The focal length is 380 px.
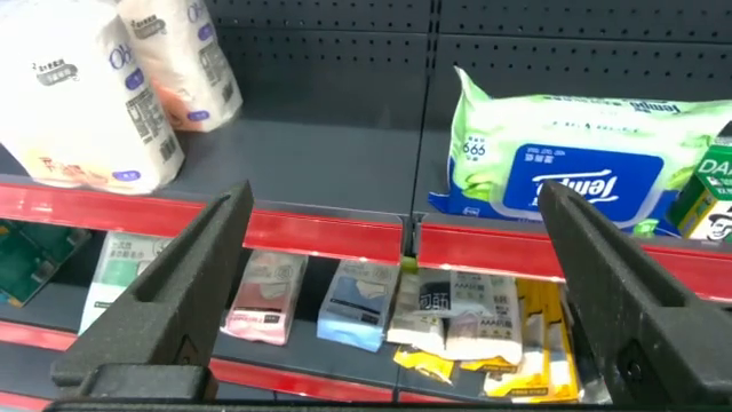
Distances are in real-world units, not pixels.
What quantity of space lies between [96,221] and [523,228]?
429 mm

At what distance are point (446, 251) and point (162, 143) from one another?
304 mm

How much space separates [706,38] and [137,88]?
653 mm

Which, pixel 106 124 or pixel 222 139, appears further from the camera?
pixel 222 139

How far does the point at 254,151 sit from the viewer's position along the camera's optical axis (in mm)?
424

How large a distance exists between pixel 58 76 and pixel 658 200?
477mm

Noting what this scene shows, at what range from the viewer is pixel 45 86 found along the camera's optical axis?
285mm

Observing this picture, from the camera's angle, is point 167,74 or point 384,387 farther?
point 384,387

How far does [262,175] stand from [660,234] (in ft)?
1.234

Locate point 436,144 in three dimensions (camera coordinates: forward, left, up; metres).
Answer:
(0.422, -0.080, 0.069)

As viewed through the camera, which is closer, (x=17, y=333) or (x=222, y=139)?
(x=222, y=139)

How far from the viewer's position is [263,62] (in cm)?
56.4

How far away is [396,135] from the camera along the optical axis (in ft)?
1.422

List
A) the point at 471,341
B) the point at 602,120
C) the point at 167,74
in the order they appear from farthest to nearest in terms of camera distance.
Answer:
the point at 471,341 → the point at 167,74 → the point at 602,120

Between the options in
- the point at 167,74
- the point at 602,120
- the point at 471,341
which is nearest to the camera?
the point at 602,120

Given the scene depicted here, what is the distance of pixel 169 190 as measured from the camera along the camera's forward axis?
1.255ft

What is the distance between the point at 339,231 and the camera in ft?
1.164

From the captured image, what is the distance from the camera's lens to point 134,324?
0.075m

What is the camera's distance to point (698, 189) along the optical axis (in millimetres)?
305

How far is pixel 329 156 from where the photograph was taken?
16.23 inches

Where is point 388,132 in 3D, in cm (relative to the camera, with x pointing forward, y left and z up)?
(43.9, -2.7, 8.6)

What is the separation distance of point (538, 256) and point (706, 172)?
0.149 metres

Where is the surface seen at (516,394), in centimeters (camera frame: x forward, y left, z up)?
(62.8, -25.5, -32.0)
